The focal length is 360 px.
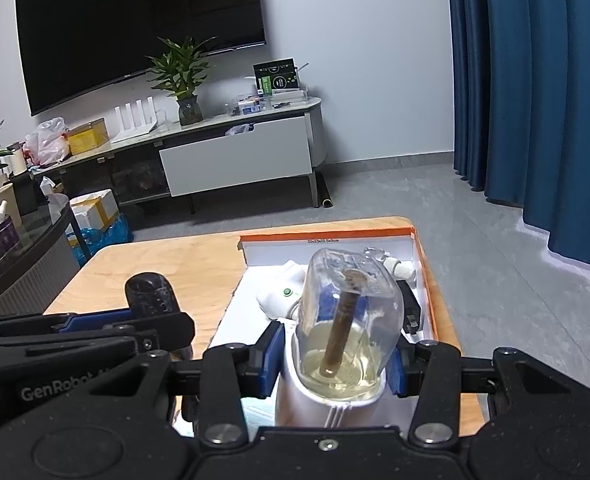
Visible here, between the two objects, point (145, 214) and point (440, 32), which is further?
point (145, 214)

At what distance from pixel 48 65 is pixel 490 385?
2.172 m

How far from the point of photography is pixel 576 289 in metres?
0.794

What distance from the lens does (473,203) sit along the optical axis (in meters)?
1.368

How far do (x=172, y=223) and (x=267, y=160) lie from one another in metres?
0.599

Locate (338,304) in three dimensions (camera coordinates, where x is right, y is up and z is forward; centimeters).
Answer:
(1.3, -1.9, 10.2)

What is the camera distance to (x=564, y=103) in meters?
0.831

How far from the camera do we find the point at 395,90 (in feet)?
5.237

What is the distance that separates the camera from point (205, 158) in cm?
134.5

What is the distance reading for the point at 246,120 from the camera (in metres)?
1.335

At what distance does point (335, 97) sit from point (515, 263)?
1.133m

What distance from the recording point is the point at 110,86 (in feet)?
5.098

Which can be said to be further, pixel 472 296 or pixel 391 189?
pixel 391 189

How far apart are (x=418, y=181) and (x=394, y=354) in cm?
165.8

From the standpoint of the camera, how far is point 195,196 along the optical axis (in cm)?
187.5

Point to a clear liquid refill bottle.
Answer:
[348, 315]

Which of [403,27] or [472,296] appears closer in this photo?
[472,296]

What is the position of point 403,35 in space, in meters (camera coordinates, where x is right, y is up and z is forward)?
(0.492, 0.973, 1.445)
